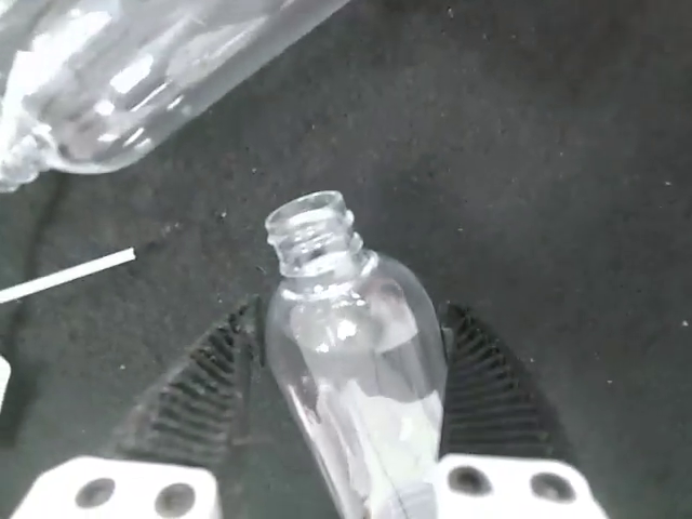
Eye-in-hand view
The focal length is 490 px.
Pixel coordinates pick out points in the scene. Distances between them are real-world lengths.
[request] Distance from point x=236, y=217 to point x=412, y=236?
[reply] 5.4 centimeters
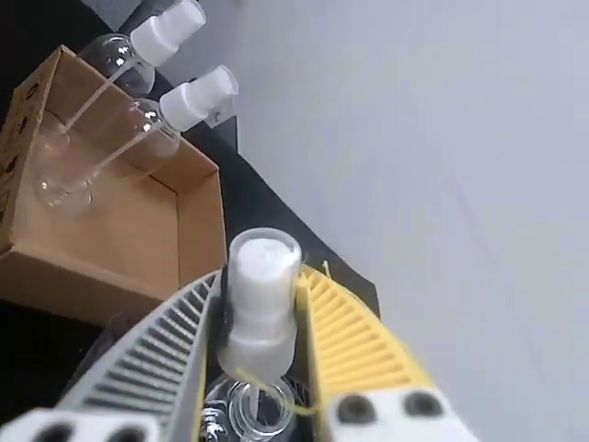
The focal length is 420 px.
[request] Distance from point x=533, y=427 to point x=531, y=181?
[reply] 47.0 centimeters
